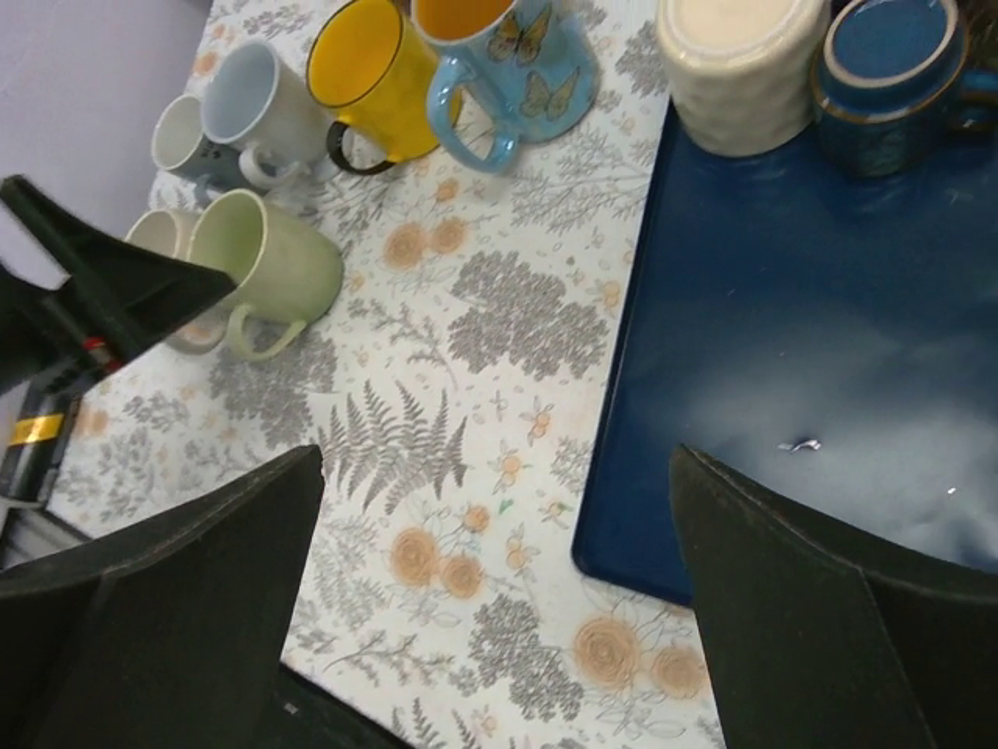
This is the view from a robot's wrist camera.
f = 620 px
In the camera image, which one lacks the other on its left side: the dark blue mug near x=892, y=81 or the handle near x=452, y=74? the handle
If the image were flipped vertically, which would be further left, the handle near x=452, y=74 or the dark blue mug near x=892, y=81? the handle
